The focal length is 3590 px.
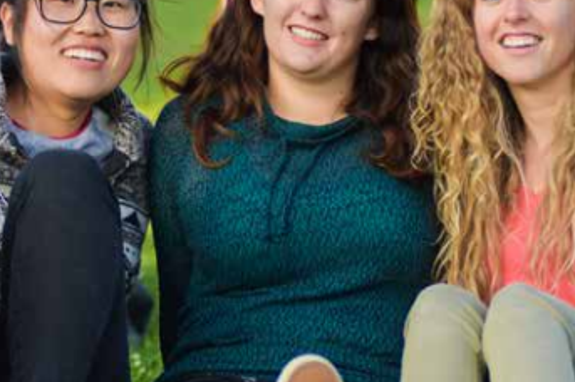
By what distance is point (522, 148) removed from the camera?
8.14 meters

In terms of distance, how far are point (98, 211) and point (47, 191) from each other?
12cm

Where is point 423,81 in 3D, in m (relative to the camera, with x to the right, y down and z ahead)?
(0.31, -0.25, 8.15)

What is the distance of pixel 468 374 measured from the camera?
23.7 ft

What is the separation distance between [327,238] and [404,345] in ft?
1.66

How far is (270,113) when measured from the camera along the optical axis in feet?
27.2

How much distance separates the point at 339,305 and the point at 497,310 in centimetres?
94

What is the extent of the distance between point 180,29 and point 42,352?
24676 mm

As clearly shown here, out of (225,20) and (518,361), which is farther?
(225,20)

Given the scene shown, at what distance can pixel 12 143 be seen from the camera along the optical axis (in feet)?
26.1

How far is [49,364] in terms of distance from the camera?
7.34m

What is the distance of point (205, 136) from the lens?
27.1ft

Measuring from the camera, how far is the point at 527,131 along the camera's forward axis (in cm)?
818

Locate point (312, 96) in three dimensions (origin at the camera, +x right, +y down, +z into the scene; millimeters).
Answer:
(58, -219, 8303)

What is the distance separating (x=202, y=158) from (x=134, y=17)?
356 mm

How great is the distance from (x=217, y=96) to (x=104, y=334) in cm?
100

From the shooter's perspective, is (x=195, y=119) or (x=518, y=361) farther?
(x=195, y=119)

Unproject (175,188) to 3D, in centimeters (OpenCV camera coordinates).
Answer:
(-26, -1, 825)

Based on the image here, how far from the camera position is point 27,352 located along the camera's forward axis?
7385mm

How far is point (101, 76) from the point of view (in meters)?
8.06
